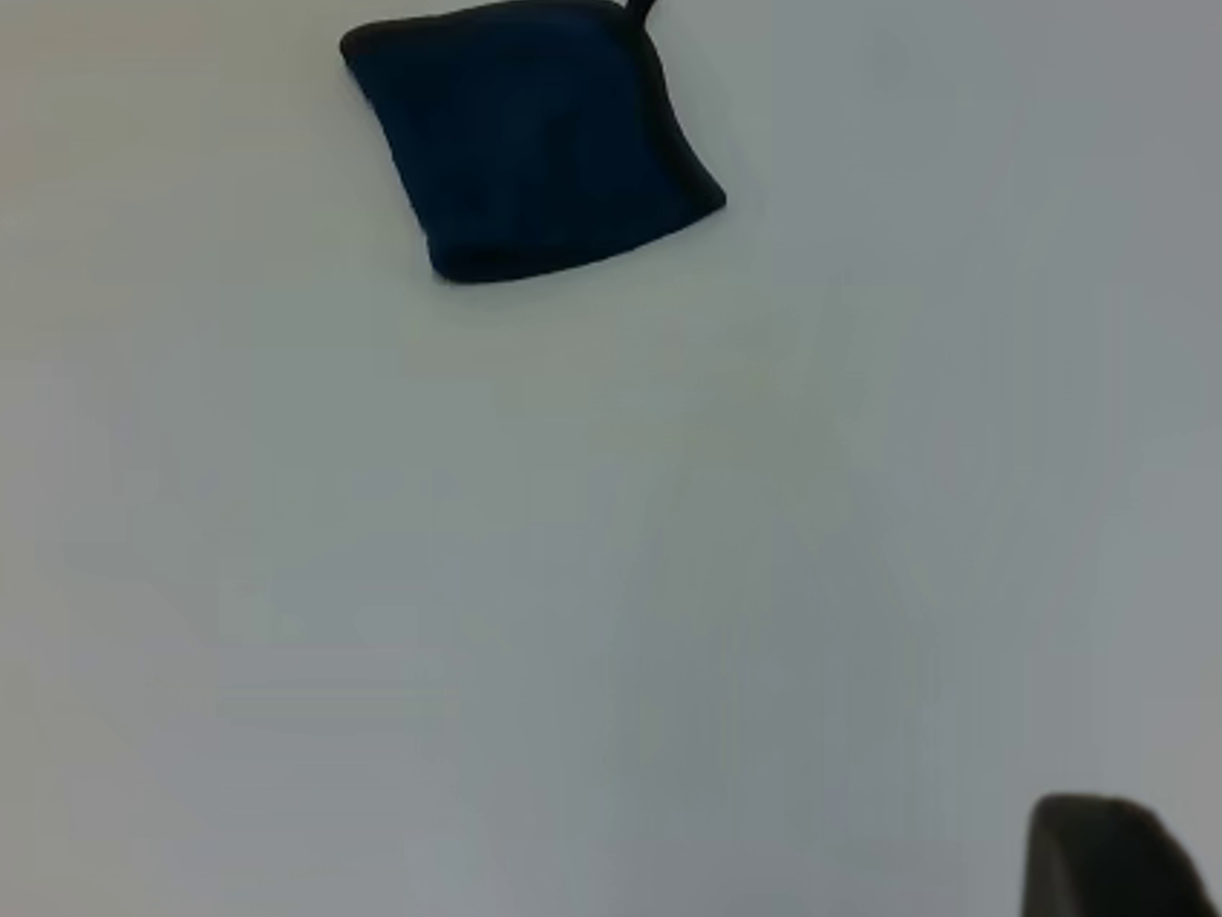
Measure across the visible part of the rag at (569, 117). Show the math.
Actual size ≈ 10.1 cm
Opposite edges: (395, 168), (667, 89)
Size in the image = sqrt((667 - 395)^2 + (168 - 89)^2) = 283 px
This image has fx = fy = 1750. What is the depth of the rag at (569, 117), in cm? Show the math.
Distance = focal length * actual size / size in the image = 1750 * 10.1 / 283 = 62.5 cm
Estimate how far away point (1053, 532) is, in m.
0.535
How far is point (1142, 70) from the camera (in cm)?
63.7
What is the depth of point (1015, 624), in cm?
51.9
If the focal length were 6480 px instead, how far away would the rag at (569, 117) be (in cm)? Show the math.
Distance = focal length * actual size / size in the image = 6480 * 10.1 / 283 = 231.3 cm
